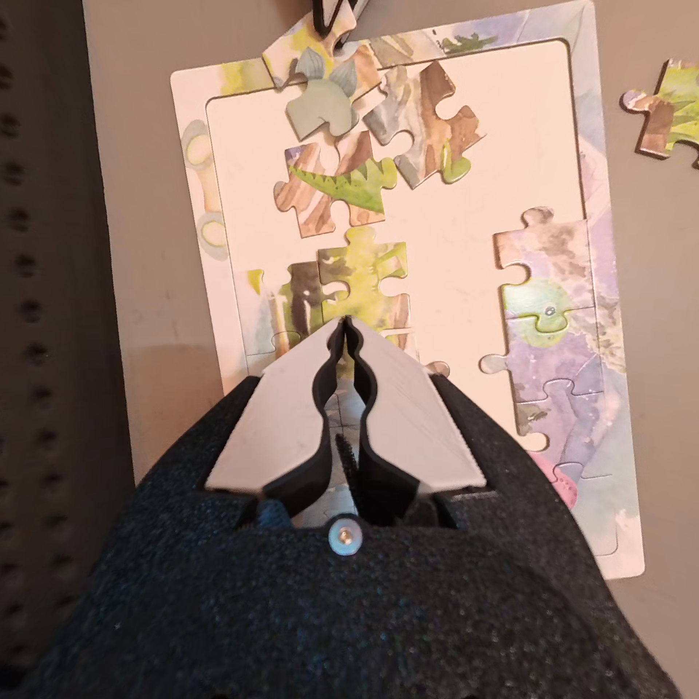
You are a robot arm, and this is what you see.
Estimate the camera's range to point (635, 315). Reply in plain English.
From the viewpoint of this photo, point (635, 315) is 6.1 in away.
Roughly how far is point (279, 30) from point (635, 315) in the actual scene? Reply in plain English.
Taking depth into account, point (279, 30) and point (635, 315) are 9.4 in apart.
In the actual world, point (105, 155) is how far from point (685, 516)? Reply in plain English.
Measured in 3D, the distance from point (105, 155) to point (685, 516) is 14.6 in.
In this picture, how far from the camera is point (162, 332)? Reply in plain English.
The depth of point (162, 332) is 6.4 in.
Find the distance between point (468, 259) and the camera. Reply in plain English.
Point (468, 259) sits 6.1 in from the camera.
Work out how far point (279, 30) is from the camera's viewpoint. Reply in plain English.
Point (279, 30) sits 6.0 in from the camera.
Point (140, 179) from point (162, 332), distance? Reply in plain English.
The vector from point (140, 179) to point (162, 332) has a length of 3.2 in.
